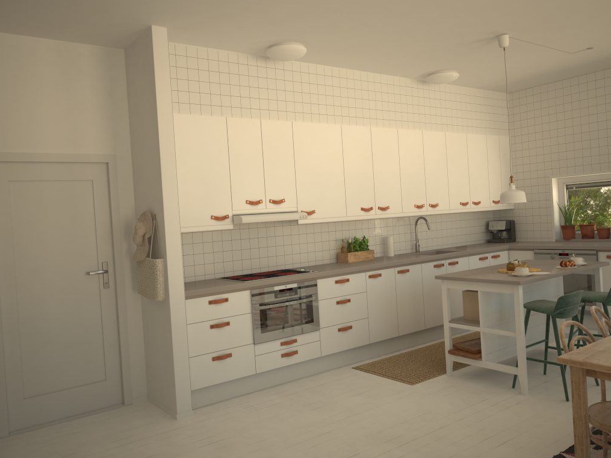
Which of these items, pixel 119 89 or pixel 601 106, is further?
pixel 601 106

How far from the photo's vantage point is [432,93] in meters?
6.15

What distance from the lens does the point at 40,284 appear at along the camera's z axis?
3998 millimetres

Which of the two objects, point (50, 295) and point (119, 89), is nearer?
point (50, 295)

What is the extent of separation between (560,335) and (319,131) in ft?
10.3

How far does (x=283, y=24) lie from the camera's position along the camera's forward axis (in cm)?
404

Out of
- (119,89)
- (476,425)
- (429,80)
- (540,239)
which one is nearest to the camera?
(476,425)

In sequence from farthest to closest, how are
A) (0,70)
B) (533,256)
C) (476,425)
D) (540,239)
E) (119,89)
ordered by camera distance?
(540,239) > (533,256) > (119,89) > (0,70) > (476,425)

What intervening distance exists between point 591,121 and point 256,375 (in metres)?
4.83

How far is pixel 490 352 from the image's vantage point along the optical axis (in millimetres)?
4346

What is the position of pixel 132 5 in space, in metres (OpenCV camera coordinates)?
(-1.14, -1.48, 3.51)

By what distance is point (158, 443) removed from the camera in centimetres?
355

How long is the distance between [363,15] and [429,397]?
292 cm

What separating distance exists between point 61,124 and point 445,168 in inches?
162

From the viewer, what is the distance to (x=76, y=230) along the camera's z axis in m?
4.16

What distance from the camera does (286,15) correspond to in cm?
385

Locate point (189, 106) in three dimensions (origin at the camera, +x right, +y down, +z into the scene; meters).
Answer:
(-0.95, -1.00, 4.35)

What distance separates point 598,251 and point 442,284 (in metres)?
2.32

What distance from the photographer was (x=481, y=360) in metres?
4.30

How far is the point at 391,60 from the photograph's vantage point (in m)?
5.17

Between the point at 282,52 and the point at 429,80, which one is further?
the point at 429,80

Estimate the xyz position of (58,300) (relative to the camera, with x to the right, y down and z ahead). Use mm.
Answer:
(-1885, 546, 4072)

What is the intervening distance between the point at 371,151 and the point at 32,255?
10.8 ft
